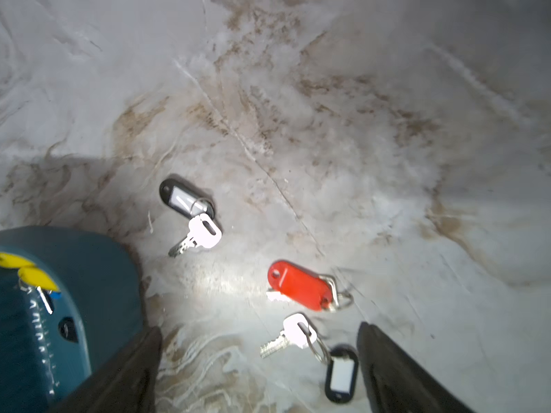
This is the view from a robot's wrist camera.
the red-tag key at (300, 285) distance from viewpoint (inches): 6.8
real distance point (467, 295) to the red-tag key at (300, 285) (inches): 4.2
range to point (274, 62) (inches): 5.9
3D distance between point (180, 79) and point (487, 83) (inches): 7.3
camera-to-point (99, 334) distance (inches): 5.9
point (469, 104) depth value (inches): 5.4
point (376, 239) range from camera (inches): 6.3
